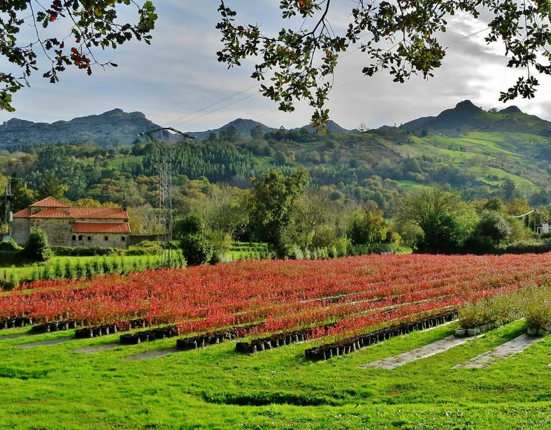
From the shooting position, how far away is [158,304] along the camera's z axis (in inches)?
634

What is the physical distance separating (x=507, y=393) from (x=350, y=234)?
44833 mm

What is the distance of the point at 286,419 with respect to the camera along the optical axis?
6.11 meters

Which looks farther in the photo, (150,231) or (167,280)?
(150,231)

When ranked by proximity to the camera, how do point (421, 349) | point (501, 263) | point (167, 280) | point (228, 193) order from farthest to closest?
point (228, 193), point (501, 263), point (167, 280), point (421, 349)

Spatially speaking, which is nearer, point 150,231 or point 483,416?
point 483,416

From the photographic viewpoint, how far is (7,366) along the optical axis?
9320mm

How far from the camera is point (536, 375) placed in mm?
7914

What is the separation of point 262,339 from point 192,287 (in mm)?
9632

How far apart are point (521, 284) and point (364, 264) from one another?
12.4 metres

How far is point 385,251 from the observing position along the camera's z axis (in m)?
47.0

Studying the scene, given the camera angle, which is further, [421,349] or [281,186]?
[281,186]

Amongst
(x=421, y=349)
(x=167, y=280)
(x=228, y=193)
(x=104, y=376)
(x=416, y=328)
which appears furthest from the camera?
(x=228, y=193)

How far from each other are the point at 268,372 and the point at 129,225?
44240 mm

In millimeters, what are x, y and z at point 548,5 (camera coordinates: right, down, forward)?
(3163, -2424, 5637)

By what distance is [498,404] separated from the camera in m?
6.43

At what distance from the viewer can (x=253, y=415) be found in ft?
20.9

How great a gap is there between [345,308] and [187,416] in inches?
364

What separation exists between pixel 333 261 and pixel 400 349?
78.0 ft

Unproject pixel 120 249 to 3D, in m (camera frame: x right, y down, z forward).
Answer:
(-13.85, 3.10, 43.47)

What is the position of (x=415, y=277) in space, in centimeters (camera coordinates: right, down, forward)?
(684, 307, 2380)

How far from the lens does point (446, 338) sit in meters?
11.3

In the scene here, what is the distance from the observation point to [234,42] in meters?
5.99
